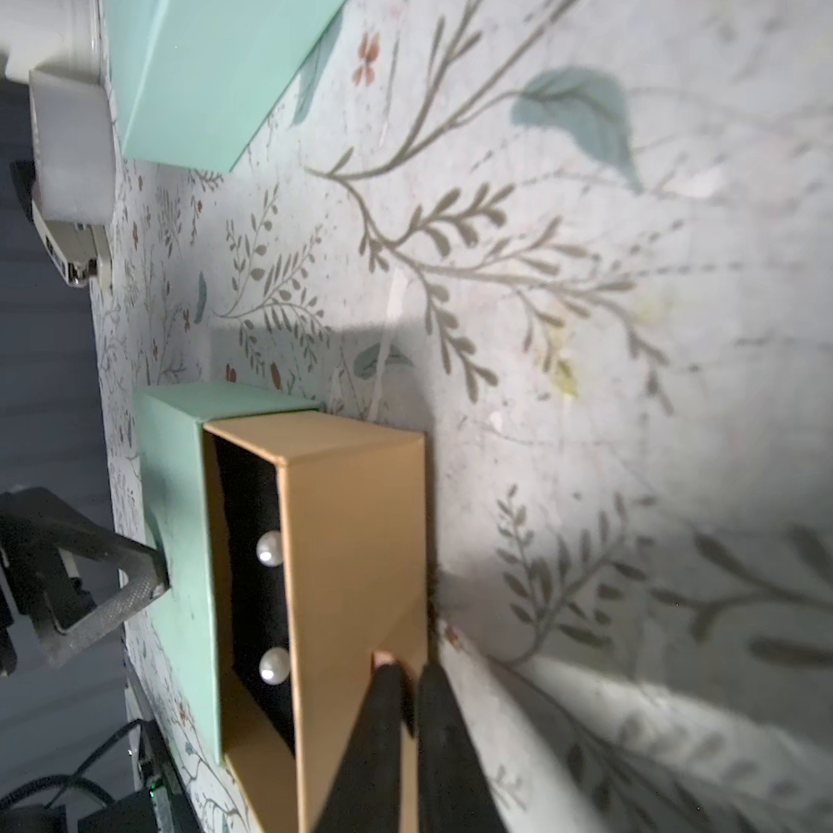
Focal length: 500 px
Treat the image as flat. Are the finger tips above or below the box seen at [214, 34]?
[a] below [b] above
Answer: a
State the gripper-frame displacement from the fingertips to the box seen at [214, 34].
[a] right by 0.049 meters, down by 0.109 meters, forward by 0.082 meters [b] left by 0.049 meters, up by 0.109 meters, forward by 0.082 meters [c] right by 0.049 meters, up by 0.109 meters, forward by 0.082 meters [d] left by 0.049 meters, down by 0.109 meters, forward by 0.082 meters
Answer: b
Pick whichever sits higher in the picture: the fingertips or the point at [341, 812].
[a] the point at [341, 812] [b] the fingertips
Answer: b
